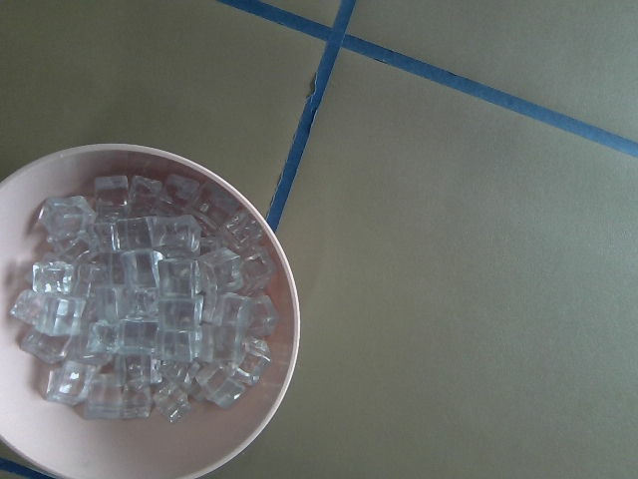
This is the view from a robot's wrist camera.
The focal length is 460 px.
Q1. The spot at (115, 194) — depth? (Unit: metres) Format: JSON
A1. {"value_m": 0.297}

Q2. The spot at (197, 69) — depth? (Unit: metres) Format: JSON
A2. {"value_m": 0.339}

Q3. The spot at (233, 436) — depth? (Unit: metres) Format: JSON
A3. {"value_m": 0.288}

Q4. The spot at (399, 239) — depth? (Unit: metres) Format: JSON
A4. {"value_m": 0.354}

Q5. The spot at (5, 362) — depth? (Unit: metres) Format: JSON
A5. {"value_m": 0.292}

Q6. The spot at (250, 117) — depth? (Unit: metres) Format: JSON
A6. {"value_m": 0.343}

